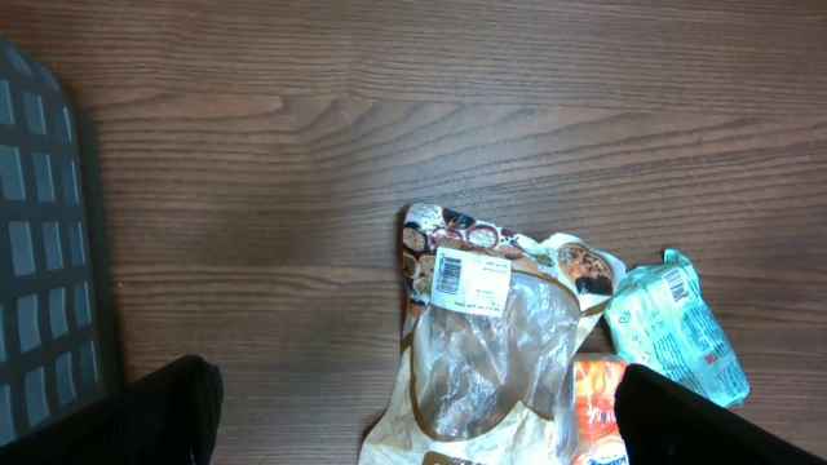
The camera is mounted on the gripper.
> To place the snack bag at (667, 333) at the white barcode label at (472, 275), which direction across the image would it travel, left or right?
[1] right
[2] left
[2]
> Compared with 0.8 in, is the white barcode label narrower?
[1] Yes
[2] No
[2]
